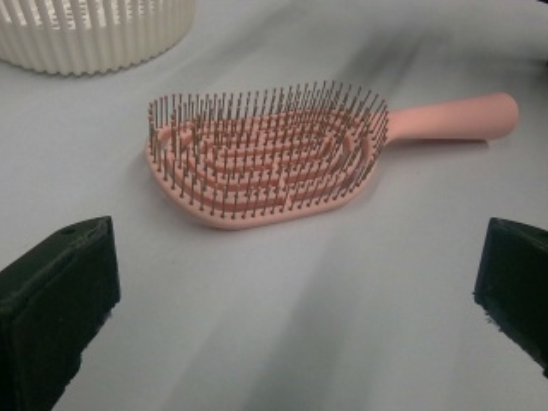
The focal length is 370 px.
What distance is the brush at (262, 156) from the camera at?
I'd say 7.5 in.

The pink handle — how wide is it in reality?
The pink handle: about 0.9 in.

What's the camera's distance to the basket?
7.8 in.

